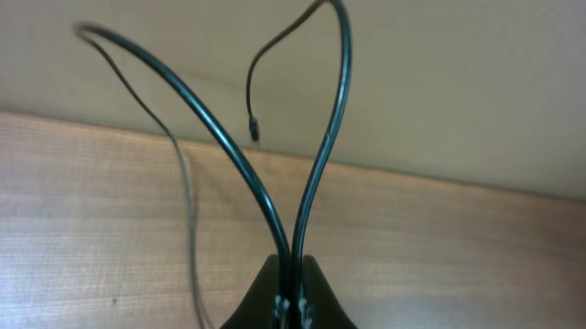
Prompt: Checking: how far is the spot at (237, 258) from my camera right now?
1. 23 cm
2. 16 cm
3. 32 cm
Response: 3

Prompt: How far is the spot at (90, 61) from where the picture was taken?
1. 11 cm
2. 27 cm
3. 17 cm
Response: 2

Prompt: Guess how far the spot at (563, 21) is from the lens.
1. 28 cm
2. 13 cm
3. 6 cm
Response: 1

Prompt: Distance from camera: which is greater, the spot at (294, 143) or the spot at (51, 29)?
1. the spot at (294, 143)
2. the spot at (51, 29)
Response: 1

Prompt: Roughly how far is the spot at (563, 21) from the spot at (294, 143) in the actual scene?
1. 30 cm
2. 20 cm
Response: 1

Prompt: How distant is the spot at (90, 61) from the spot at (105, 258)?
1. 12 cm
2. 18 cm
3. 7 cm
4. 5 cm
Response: 2

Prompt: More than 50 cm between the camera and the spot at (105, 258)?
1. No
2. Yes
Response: 1

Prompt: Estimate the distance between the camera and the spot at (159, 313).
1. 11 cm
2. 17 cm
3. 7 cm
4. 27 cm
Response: 4

